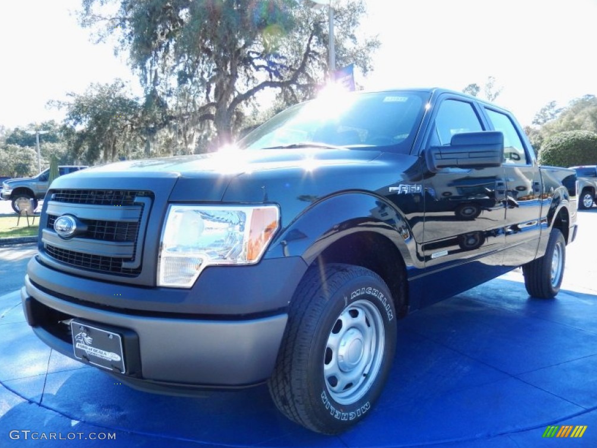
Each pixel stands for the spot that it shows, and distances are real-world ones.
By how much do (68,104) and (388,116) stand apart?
729 inches

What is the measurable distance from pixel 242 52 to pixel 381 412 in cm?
1719

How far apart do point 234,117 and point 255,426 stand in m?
18.3

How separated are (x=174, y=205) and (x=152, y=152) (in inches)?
759

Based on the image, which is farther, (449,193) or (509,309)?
(509,309)

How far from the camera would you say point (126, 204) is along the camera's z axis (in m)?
2.05

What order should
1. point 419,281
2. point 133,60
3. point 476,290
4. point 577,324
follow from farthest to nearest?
1. point 133,60
2. point 476,290
3. point 577,324
4. point 419,281

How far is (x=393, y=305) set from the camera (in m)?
2.59

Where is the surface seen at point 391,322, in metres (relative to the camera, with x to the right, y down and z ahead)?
(0.52, 0.55, 2.53)

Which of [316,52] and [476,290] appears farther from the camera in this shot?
[316,52]

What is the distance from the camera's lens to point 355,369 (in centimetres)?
245

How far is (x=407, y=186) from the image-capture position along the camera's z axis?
104 inches

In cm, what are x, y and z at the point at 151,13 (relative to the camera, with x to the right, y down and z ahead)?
(-523, -748, 1620)

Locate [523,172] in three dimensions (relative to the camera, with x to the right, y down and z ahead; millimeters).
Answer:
(2004, -462, 4048)

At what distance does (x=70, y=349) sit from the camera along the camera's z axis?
2.22m

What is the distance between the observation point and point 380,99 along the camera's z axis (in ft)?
10.9

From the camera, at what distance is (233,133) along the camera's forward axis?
18.9 metres

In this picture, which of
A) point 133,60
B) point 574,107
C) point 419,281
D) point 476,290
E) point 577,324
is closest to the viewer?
point 419,281

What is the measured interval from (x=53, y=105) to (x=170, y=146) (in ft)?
16.0

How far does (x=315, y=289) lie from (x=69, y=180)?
1463 millimetres

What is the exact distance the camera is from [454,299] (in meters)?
4.94

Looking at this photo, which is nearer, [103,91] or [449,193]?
[449,193]

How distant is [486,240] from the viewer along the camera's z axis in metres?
3.45
